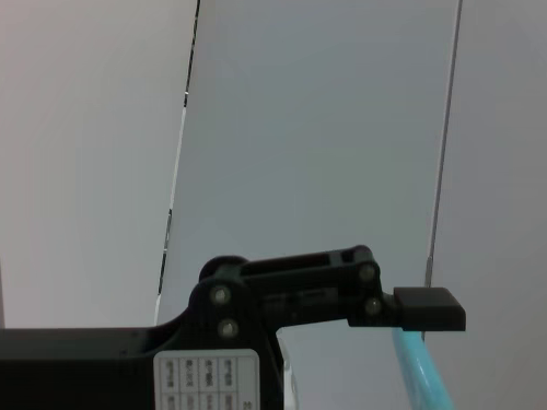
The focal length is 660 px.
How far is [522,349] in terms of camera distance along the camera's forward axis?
1.630ft

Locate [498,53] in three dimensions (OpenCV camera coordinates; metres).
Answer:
(0.186, -0.126, 0.545)

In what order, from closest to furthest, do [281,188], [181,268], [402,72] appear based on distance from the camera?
1. [402,72]
2. [281,188]
3. [181,268]

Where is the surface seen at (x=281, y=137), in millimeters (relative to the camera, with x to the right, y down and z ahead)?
(9, -74, 723)

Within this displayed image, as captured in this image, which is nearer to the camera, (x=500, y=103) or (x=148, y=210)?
(x=500, y=103)

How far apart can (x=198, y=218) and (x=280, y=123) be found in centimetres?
16.9

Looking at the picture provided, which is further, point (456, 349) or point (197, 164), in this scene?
point (197, 164)

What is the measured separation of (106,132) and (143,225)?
124 mm

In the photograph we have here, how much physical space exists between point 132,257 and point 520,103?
1.638ft

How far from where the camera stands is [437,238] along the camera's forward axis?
0.563m

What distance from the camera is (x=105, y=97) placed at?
79.3cm

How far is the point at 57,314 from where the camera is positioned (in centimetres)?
76.9

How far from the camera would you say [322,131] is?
0.679 metres

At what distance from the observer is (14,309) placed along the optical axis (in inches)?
29.07

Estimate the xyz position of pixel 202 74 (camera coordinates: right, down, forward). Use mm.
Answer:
(-90, -167, 850)

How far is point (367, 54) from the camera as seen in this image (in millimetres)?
650

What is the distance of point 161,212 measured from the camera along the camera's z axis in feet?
2.785

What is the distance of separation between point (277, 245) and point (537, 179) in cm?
28.9

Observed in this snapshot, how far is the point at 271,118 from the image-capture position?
0.740 m

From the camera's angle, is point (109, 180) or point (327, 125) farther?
point (109, 180)

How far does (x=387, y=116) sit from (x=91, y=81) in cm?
36.3

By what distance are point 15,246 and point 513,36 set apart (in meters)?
0.547

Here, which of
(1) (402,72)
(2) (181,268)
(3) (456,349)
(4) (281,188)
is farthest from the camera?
(2) (181,268)
